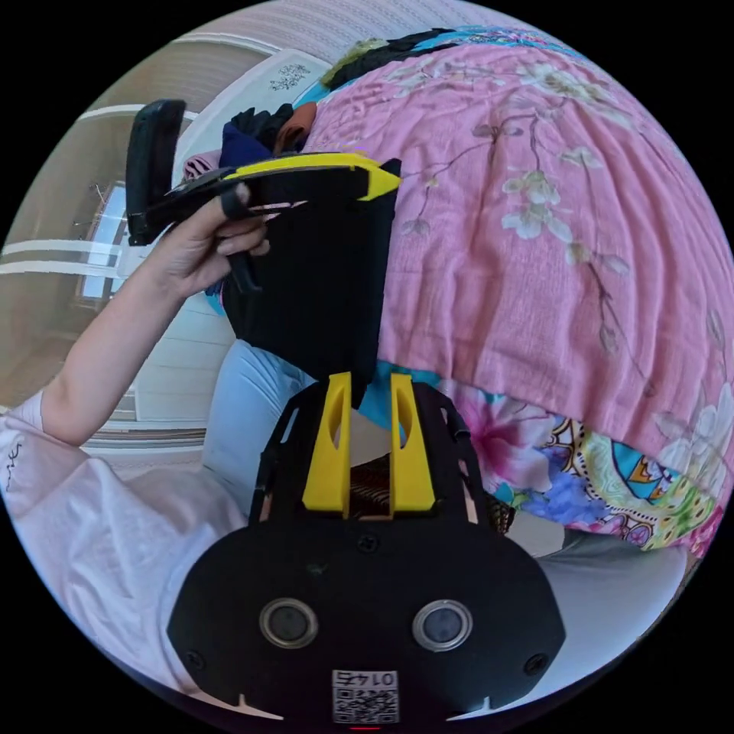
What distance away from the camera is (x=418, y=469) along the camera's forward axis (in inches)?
2.67

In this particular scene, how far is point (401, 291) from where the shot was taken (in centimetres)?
14.1

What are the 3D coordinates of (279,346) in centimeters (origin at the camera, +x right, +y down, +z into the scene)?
(-12.0, -3.7, 27.1)

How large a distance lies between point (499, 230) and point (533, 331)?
0.205 ft

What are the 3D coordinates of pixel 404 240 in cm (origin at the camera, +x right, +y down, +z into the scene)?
(2.5, -9.6, 13.6)

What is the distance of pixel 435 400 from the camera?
0.096 metres

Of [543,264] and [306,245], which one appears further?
[306,245]

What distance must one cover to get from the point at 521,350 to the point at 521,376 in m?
0.014

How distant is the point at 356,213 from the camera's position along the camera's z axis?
16.1cm

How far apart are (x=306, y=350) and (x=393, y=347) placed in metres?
0.113

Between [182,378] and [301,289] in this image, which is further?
[182,378]

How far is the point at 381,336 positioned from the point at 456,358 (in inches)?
2.34

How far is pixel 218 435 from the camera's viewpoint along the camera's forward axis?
0.258 meters

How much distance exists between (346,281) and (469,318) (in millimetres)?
109

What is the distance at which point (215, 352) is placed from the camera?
977 mm

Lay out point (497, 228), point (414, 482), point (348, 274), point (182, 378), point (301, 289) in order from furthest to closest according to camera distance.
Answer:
point (182, 378)
point (301, 289)
point (348, 274)
point (497, 228)
point (414, 482)

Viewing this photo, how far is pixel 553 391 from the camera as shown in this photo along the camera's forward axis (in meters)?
0.085

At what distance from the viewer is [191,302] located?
0.781 meters

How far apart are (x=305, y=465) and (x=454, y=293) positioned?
4.75 inches

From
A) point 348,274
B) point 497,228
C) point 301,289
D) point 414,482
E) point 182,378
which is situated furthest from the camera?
point 182,378

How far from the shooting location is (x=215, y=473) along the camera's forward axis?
214 mm

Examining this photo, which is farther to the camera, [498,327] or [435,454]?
[498,327]

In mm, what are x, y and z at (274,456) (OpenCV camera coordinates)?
(-35, 31, 72)
